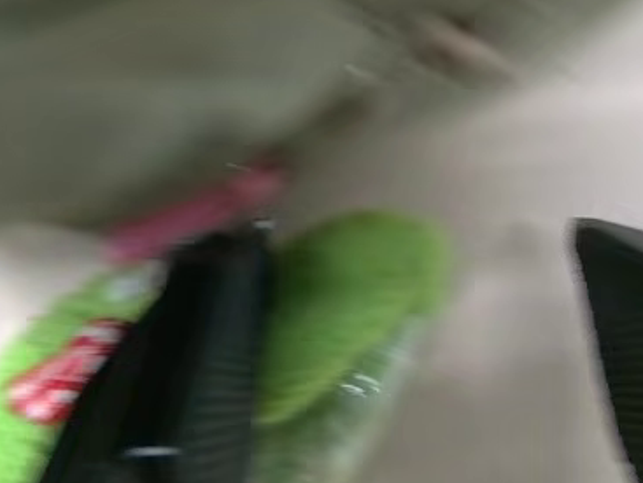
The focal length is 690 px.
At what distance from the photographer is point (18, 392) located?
9.2 cm

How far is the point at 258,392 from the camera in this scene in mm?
84

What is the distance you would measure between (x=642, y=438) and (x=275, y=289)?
4.7 centimetres

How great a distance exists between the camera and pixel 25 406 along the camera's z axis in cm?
9.3

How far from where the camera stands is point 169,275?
7.7 cm

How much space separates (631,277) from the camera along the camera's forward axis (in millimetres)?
83

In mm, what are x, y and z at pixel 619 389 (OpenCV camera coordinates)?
(37, 18, 85)

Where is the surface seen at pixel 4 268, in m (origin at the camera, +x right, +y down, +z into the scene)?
(-0.045, 0.004, 0.101)

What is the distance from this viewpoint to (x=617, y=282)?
0.282 ft

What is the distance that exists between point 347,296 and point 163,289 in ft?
0.08

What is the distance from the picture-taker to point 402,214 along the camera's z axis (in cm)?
10.5

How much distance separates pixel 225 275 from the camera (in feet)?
0.25

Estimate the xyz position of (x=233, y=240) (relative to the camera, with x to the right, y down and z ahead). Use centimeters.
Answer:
(-1.0, 0.0, 8.1)

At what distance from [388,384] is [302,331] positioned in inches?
0.52

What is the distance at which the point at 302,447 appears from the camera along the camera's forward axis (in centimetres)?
8.7
